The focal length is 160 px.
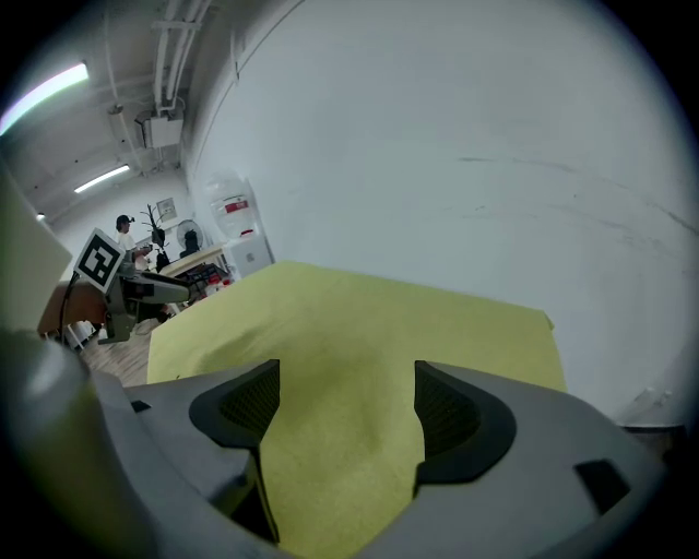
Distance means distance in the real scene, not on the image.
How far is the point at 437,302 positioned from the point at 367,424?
0.814 feet

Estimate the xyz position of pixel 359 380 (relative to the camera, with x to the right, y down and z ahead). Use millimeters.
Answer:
(16, 133, 197)

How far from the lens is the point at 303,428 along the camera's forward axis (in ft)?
0.489

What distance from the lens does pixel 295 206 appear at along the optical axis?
2.612 ft

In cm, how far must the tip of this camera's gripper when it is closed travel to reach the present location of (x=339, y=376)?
12.9

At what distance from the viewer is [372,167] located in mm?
481

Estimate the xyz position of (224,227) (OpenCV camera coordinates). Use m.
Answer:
(-0.884, -0.372, 0.995)

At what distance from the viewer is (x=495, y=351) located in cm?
18.3

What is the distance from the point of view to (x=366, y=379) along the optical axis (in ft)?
0.646

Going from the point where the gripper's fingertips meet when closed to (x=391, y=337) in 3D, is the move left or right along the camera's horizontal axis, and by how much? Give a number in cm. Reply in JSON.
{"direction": "right", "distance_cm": 7.7}

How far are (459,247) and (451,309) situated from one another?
25.3 centimetres

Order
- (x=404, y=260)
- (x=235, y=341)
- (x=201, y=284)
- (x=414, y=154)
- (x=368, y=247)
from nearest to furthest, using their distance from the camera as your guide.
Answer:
(x=235, y=341), (x=414, y=154), (x=404, y=260), (x=368, y=247), (x=201, y=284)

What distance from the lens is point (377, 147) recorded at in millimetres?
440

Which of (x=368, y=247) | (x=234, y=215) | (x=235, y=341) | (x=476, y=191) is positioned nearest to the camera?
(x=235, y=341)

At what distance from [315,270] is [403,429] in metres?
0.479

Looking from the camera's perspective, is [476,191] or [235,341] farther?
[476,191]

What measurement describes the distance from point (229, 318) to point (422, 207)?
2.013 ft

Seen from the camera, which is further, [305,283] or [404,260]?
[404,260]

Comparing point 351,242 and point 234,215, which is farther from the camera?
point 234,215

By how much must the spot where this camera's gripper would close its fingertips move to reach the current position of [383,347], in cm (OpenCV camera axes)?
(6.2, 5.1, 13.1)

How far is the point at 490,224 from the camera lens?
1.144 ft

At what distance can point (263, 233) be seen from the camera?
1134 millimetres

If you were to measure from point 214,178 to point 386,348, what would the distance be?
1390mm

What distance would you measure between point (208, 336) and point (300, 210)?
0.686m

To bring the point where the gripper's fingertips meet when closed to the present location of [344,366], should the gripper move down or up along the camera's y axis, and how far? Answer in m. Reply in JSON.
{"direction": "down", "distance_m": 0.072}

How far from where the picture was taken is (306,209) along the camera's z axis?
2.475 ft

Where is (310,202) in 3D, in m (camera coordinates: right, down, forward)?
(-0.172, -0.358, 0.718)
